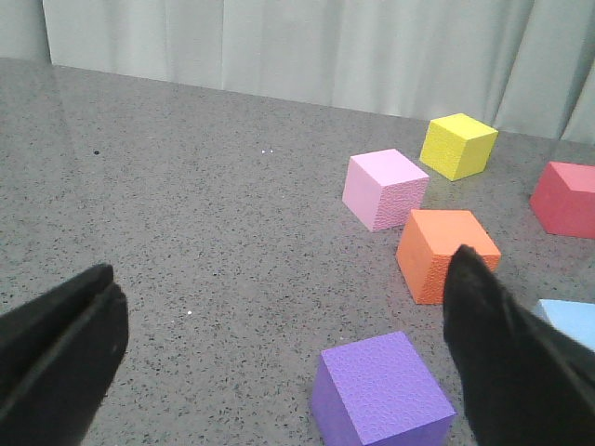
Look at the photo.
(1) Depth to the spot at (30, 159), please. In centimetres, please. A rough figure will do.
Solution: approximately 53 cm
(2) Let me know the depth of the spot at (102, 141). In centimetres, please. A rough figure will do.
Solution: approximately 58 cm
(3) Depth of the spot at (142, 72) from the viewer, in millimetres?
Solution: approximately 760 mm
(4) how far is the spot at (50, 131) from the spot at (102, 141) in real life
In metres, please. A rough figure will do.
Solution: approximately 0.07 m
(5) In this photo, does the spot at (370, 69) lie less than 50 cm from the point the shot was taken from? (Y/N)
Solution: N
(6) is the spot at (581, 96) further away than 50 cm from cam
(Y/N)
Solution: Y
